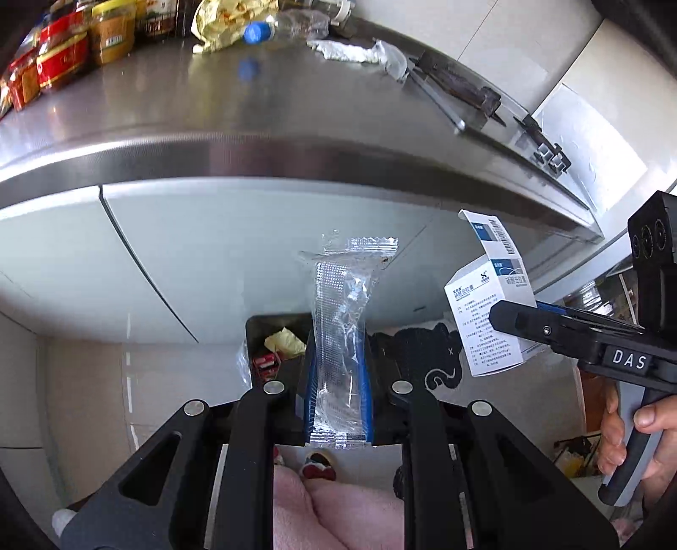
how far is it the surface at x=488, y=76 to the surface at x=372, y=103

Roughly 80.4 centimetres in a straight line.

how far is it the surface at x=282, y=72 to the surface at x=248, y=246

Roughly 20.5 centimetres in a straight line.

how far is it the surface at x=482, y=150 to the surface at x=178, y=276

Roughly 45.0 centimetres in a straight line.

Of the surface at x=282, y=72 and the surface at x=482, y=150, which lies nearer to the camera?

Closer: the surface at x=282, y=72

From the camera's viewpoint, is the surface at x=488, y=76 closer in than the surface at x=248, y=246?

no

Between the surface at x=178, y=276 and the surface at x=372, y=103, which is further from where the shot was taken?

the surface at x=178, y=276

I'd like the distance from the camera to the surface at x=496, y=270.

Roughly 14.5 centimetres from the viewpoint.

